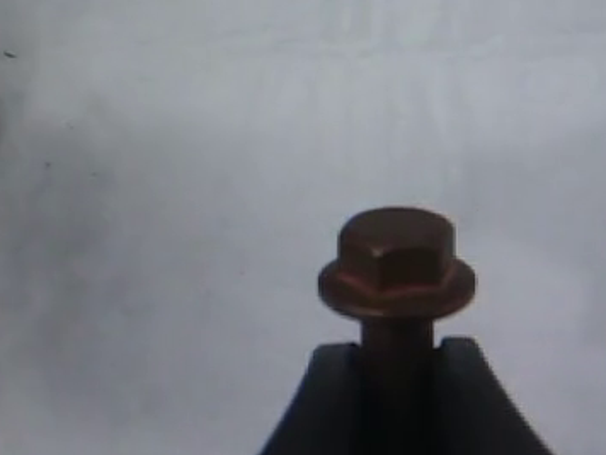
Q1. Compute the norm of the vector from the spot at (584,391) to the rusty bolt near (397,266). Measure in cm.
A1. approx. 14.1 cm

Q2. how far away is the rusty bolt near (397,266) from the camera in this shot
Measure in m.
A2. approx. 0.098 m

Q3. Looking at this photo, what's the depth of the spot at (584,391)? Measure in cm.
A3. approx. 21.8 cm

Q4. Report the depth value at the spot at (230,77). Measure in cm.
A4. approx. 24.3 cm

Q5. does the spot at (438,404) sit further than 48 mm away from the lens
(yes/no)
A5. yes

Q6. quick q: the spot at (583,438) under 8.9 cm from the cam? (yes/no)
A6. no

